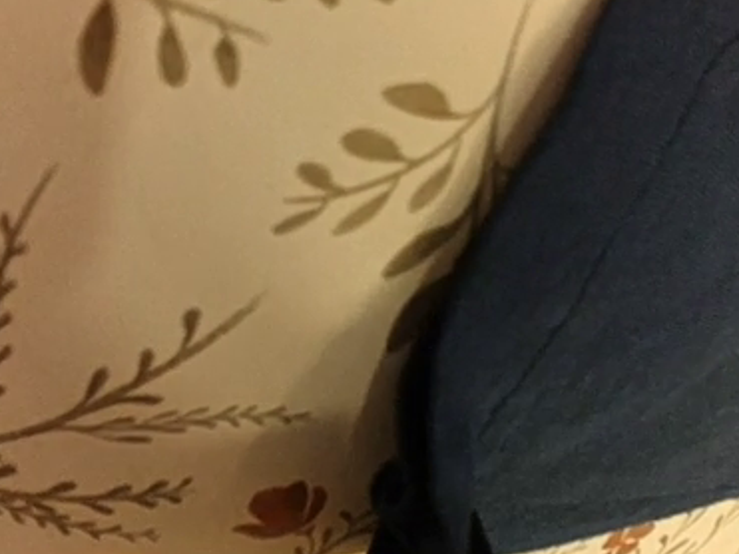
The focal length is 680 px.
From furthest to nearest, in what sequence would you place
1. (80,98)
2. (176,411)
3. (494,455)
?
1. (494,455)
2. (176,411)
3. (80,98)

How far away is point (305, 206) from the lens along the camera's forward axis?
6.3cm

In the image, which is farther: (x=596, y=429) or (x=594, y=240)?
(x=596, y=429)

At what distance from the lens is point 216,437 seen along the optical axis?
7.6 centimetres

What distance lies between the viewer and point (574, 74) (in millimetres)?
65

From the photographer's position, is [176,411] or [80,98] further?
[176,411]

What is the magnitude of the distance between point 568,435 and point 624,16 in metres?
0.06

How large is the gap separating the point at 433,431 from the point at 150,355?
0.121 feet

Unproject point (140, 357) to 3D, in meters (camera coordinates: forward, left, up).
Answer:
(0.066, 0.023, -0.008)

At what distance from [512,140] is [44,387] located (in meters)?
0.05

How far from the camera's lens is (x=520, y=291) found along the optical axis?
7.8cm

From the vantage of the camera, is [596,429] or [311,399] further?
[596,429]

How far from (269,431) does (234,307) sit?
0.02 m

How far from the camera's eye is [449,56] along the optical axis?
0.06m

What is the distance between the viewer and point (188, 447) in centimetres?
7.5

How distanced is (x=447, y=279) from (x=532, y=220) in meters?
0.01

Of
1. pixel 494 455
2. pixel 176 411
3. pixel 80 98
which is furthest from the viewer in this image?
pixel 494 455

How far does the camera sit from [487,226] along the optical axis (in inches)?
2.83

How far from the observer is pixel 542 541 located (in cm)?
11.8

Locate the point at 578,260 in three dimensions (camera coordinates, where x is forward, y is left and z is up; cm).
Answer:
(7.8, -2.5, 0.2)

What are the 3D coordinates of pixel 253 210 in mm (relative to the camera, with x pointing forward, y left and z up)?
(61, 11, 6)

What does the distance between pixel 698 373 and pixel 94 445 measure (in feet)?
0.31

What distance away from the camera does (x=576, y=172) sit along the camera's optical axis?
7.1 cm
